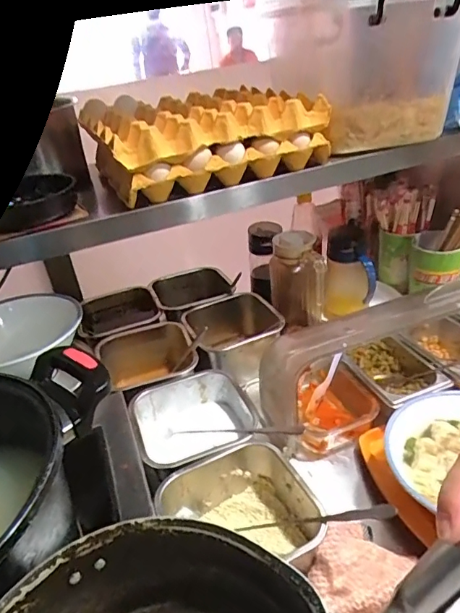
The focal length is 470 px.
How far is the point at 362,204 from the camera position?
101.0 cm

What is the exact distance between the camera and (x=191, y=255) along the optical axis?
1.229m

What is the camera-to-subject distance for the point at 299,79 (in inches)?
31.77

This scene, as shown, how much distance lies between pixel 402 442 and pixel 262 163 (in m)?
0.399

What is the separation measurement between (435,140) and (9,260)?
749mm

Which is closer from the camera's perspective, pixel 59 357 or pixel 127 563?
pixel 127 563

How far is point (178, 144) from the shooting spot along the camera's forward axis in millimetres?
571

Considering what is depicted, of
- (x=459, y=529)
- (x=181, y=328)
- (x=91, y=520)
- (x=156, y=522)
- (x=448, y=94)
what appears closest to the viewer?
(x=459, y=529)

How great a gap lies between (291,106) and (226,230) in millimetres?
535

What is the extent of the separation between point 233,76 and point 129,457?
2.515 ft

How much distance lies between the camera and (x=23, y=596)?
1.017 ft

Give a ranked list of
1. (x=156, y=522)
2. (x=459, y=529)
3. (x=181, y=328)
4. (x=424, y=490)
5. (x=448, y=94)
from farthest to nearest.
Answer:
(x=181, y=328)
(x=448, y=94)
(x=424, y=490)
(x=156, y=522)
(x=459, y=529)

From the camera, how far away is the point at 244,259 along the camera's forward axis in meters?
1.157

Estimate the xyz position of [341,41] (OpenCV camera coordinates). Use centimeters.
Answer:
(16.0, -38.2, 67.9)

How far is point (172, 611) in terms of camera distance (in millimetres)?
384

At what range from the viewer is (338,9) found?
2.037 ft

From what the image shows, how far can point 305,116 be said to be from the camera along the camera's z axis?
0.615 meters

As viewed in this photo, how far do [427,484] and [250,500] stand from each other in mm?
204

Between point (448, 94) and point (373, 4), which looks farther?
point (448, 94)

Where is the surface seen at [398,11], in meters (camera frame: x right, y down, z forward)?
(0.192, -0.336, 0.537)

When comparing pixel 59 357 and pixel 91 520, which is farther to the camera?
pixel 91 520

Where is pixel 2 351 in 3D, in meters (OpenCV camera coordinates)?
(-0.340, 0.068, 0.704)

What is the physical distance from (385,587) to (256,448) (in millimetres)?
193
